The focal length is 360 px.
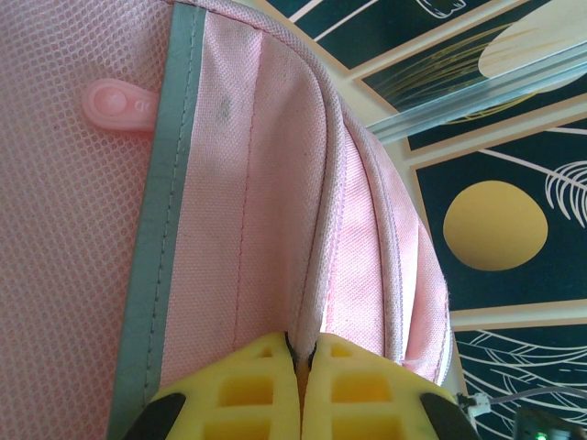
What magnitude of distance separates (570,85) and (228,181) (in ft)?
2.554

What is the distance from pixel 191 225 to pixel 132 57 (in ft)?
0.180

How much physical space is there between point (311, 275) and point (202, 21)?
89 millimetres

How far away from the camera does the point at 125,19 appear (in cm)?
10.9

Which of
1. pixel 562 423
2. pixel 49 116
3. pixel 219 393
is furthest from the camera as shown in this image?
pixel 562 423

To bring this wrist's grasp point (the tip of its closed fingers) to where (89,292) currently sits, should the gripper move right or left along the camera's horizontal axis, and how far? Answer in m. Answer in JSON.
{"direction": "left", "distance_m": 0.054}

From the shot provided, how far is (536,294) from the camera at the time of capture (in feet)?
2.195

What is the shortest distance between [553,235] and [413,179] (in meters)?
0.279

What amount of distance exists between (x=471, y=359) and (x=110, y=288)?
0.793 m

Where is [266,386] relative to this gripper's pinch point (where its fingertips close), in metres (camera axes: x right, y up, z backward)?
(-0.006, 0.002, 0.022)

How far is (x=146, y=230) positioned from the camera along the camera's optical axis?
0.321 feet

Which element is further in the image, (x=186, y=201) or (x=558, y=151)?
(x=558, y=151)

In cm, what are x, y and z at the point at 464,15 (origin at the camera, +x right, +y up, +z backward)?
(22.8, 27.3, -47.4)

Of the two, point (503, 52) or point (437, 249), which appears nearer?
point (503, 52)

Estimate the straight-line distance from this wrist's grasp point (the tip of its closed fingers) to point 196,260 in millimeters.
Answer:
38

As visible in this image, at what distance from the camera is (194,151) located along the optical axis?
10.9cm

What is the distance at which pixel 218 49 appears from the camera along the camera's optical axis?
0.384 ft

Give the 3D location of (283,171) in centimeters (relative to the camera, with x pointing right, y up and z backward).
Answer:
(-0.2, 1.5, -11.1)

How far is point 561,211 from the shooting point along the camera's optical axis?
651 mm

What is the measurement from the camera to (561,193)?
2.135 ft

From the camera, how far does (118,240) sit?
0.098m

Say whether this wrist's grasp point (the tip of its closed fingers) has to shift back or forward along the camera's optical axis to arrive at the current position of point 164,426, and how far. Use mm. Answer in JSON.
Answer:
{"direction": "back", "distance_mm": 39}

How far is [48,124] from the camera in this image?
0.098 metres

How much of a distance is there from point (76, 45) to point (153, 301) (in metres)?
0.077

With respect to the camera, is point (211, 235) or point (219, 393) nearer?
point (219, 393)

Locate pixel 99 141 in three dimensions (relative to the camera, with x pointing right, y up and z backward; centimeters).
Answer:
(-5.4, 2.3, -10.1)

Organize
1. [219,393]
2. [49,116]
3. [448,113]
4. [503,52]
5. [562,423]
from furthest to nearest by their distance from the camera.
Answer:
[448,113] → [503,52] → [562,423] → [49,116] → [219,393]
